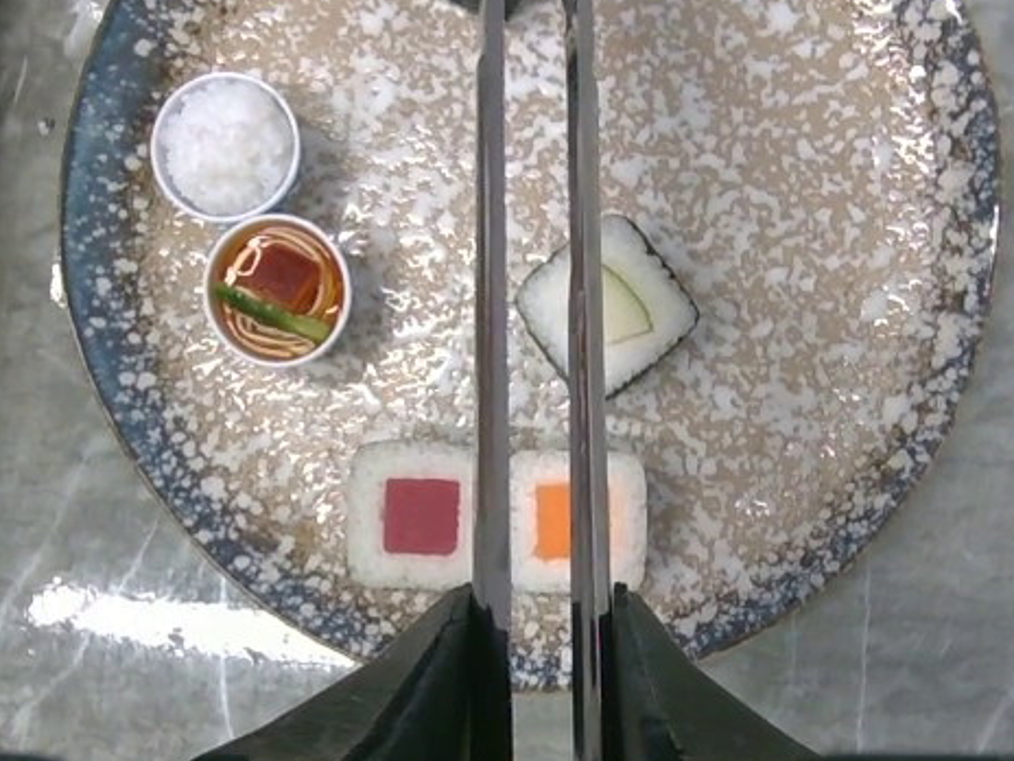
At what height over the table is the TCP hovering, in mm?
123 mm.
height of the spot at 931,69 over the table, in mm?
17 mm.
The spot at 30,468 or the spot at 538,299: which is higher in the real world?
The spot at 538,299.
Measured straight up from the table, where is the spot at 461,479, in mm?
34 mm.
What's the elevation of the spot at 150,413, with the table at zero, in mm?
18 mm.
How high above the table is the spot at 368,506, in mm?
35 mm.
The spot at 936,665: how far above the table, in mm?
0 mm.
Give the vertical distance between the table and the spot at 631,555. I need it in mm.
32 mm.
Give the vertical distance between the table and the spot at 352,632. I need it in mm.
21 mm.
